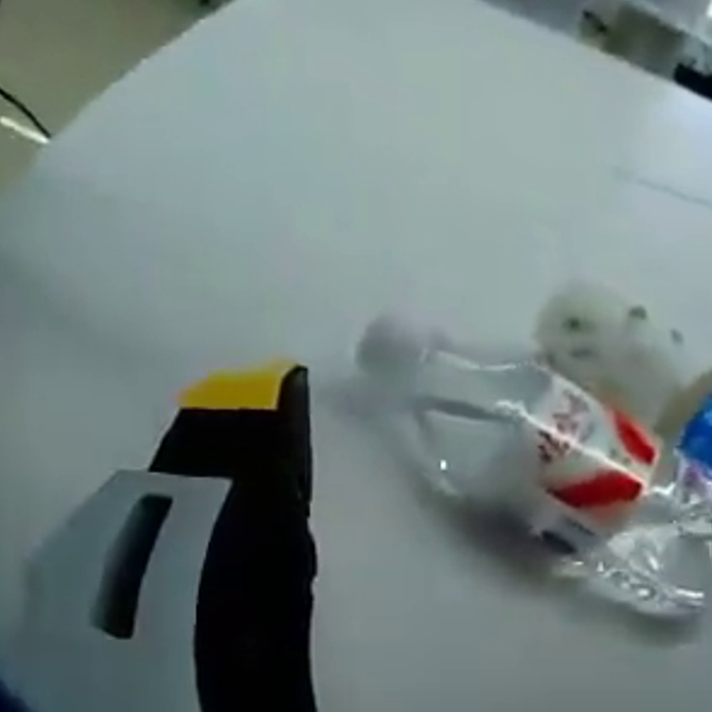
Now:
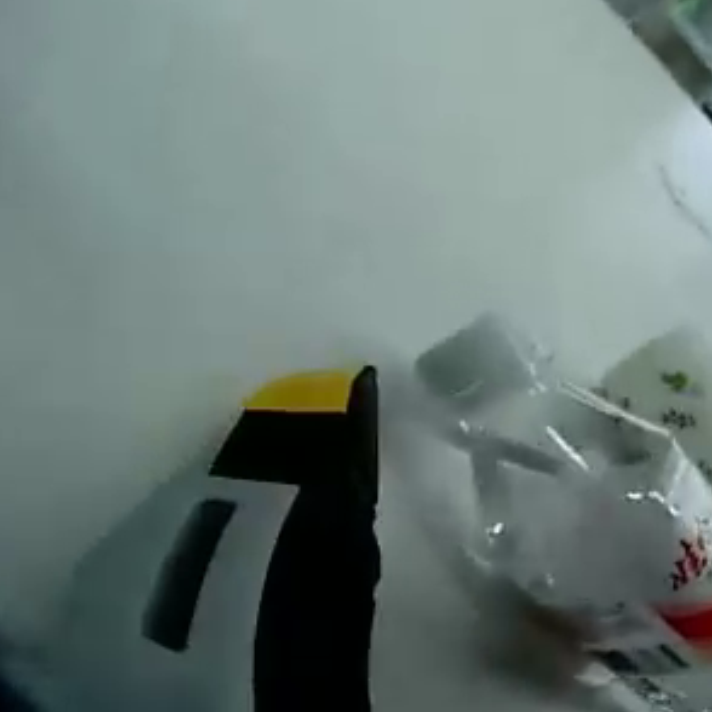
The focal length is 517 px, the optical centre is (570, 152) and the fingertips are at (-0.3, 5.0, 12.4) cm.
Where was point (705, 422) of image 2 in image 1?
[599, 350]
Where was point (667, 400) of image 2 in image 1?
[570, 341]
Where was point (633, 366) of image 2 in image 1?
[547, 322]
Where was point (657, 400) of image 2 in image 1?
[565, 343]
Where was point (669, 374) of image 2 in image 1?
[566, 321]
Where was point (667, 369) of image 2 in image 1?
[564, 318]
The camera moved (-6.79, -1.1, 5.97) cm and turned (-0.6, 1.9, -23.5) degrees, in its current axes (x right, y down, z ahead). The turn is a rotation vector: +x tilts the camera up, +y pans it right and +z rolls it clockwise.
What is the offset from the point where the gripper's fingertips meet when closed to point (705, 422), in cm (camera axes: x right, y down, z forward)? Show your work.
Match in image 1: (599, 350)
Lens distortion: too large to triangulate
Estimated depth ≈ 15.1 cm
Right of the camera ≈ 4.5 cm
Down from the camera ≈ 9.0 cm
Offset = (right, down, depth) − fingertips = (4.5, 9.0, 15.1) − (-0.3, 5.0, 12.4) = (4.8, 4.0, 2.7) cm
Would closing now pinch that exact spot? no
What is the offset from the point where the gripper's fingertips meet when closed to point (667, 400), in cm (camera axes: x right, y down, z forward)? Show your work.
Match in image 1: (570, 341)
Lens distortion: large, but it mostly cancels out here
With the camera's turn undone = (570, 341) rotated by (0.6, -1.9, 23.5) degrees = (479, 316)
Disparity in x = 479 − 667 = -188 px
Pixels from centre = 479 − 570 = -91 px
Depth = (focal length × move right − pixels from centre × move ahead) / disparity = (517 × (-6.79) − (-91) × 5.97) / (-188) = (-3510.43 − (-543.27)) / (-188) = -2967.16 / (-188) = 15.8 cm
Right of the camera ≈ 3.3 cm
Down from the camera ≈ 8.4 cm
Offset = (right, down, depth) − fingertips = (3.3, 8.4, 15.8) − (-0.3, 5.0, 12.4) = (3.6, 3.4, 3.4) cm
Would closing now pinch that exact spot? no
